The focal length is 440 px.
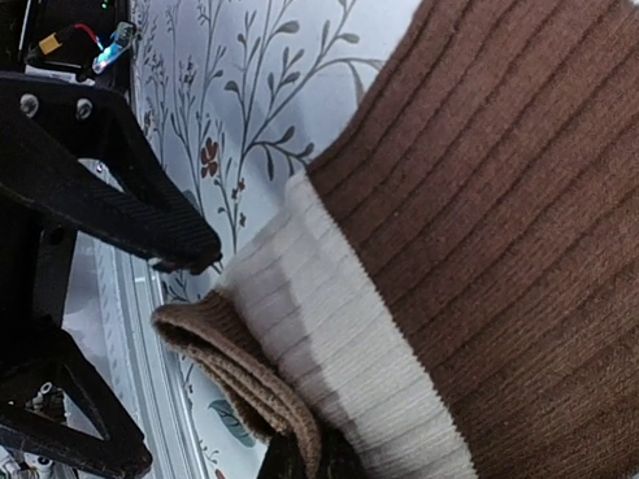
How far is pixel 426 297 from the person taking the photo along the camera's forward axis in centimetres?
7.4

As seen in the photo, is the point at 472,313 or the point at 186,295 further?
the point at 186,295

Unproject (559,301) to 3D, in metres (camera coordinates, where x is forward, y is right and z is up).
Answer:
(0.057, 0.034, -0.009)

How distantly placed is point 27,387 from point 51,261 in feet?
0.159

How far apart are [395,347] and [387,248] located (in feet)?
0.060

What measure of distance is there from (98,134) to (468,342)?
0.384 ft

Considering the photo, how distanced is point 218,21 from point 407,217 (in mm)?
128

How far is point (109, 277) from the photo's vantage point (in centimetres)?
27.1

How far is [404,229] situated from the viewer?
0.260 ft

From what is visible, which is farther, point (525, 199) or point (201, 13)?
point (201, 13)

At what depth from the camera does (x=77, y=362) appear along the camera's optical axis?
0.487 feet

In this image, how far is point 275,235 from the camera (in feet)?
0.349

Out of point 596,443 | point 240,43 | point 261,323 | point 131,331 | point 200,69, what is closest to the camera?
point 596,443

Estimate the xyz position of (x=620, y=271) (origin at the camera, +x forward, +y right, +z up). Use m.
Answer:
(0.050, 0.041, -0.005)

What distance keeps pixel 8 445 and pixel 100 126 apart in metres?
0.108

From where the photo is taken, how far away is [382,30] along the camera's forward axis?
0.301 ft

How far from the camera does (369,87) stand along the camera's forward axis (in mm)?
95

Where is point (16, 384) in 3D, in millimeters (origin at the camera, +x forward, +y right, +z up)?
(127, -108, -53)

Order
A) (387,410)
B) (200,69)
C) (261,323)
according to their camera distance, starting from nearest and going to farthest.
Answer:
(387,410) → (261,323) → (200,69)

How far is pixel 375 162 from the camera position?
8.6cm

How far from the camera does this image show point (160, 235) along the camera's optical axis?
9.2cm

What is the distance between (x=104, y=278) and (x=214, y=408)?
17.6cm

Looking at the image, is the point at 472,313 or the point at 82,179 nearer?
the point at 472,313
